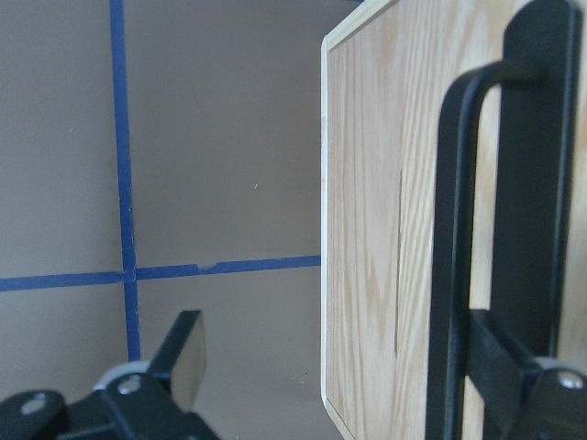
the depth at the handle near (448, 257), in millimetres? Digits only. 137
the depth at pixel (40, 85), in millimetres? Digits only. 319
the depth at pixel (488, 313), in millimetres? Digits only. 139
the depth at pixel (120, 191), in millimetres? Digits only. 343
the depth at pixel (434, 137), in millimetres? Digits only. 214
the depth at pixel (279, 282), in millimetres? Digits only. 389
